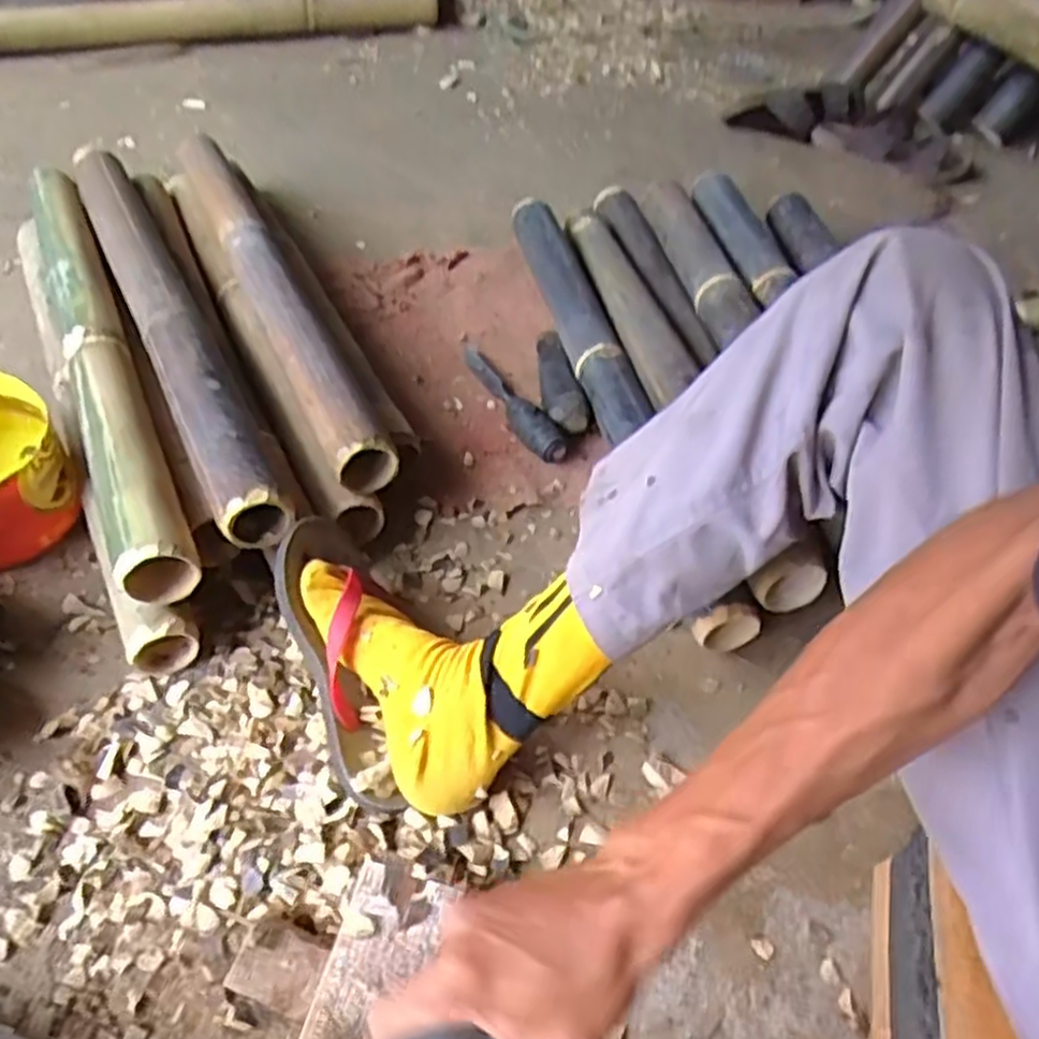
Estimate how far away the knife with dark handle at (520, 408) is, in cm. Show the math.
Opposite edges: (464, 356), (565, 457)
True span: about 15.3 cm
Span in the image = sqrt((565 - 464)^2 + (457 - 356)^2) = 143 px
Focal length: about 820 px
Distance from the camera = focal length * true span / span in the image = 820 * 15.3 / 143 = 87.7 cm
